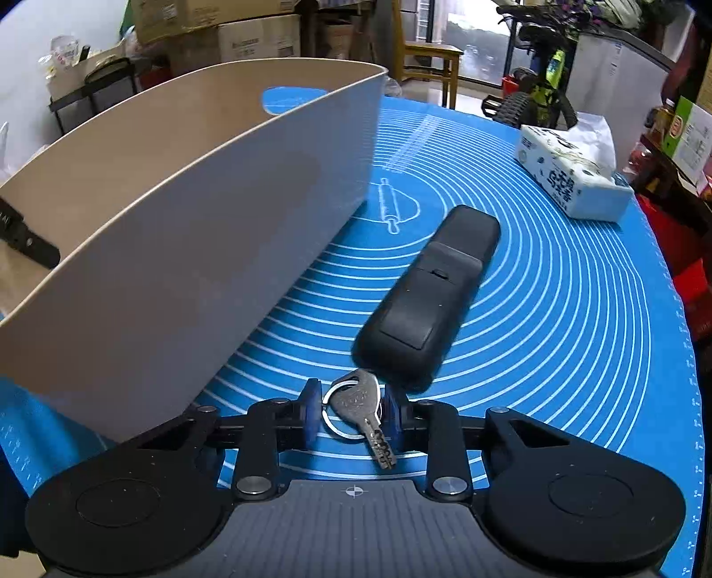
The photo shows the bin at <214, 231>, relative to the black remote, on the left.
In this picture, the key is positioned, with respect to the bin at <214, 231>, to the right.
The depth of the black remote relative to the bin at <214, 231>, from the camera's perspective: farther.
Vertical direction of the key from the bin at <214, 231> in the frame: down
